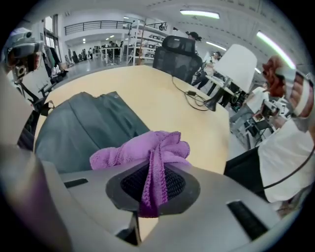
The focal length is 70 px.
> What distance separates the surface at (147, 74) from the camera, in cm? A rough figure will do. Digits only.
54
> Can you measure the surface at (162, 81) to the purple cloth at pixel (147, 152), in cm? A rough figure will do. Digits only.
52
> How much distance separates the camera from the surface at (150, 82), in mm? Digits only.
433
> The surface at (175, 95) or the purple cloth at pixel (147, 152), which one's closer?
purple cloth at pixel (147, 152)
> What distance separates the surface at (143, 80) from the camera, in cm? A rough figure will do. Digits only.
44
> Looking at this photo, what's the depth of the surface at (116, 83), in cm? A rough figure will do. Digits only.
36
